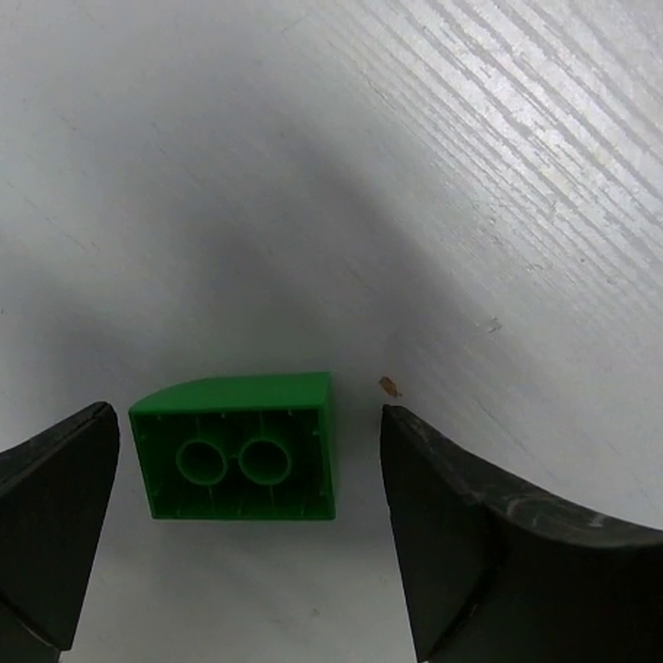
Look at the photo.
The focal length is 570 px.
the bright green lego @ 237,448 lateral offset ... 0.2 centimeters left
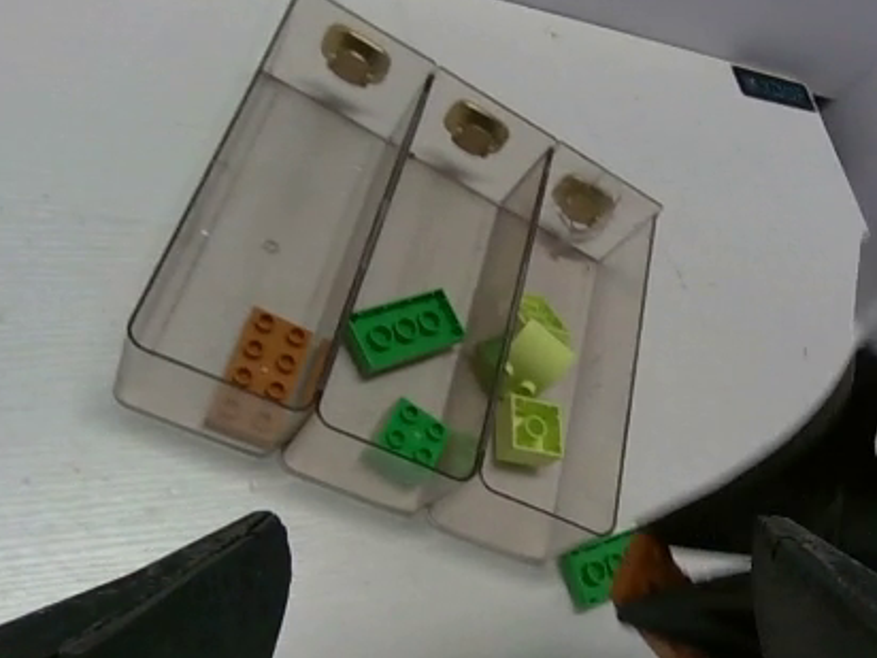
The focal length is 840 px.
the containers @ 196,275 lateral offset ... 16.8 centimeters left
